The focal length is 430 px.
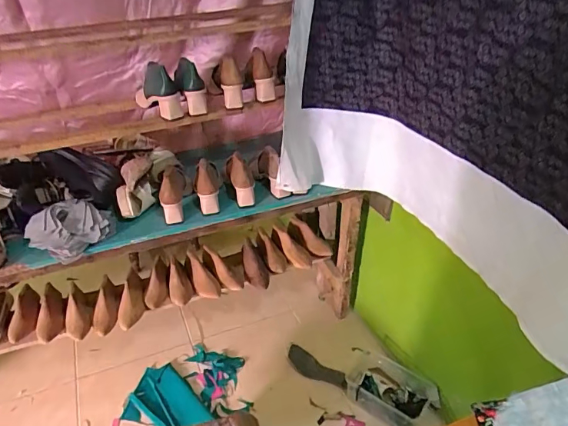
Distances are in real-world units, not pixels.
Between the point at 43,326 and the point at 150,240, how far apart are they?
1.803 ft

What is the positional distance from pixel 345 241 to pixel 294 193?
36.2 cm

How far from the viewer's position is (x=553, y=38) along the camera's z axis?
2.528 ft

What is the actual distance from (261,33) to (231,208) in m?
0.565

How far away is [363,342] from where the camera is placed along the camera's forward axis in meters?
1.556

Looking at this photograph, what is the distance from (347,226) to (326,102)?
43.0 centimetres

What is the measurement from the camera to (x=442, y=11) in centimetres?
100.1

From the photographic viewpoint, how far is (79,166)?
1161 millimetres

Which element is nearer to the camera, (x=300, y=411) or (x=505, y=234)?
(x=505, y=234)

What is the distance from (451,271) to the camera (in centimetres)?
132.4

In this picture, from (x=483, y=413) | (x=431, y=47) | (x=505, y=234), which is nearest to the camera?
(x=483, y=413)

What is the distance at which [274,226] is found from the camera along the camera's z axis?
1.690m

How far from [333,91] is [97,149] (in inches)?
27.91

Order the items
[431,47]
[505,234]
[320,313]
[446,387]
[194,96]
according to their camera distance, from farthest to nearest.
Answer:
1. [320,313]
2. [446,387]
3. [194,96]
4. [431,47]
5. [505,234]

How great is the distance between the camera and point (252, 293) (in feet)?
5.902

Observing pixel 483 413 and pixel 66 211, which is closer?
pixel 483 413

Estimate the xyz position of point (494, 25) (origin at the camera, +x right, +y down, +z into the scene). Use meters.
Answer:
(0.405, -0.361, 0.862)

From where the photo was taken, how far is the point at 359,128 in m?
1.310

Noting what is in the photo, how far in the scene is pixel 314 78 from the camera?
1214 mm

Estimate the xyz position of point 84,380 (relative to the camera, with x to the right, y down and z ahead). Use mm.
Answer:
(-694, 583, 1474)

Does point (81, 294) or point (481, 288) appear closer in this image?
point (481, 288)

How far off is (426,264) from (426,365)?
329mm

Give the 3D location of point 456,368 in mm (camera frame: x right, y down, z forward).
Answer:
(524, 473, 1352)
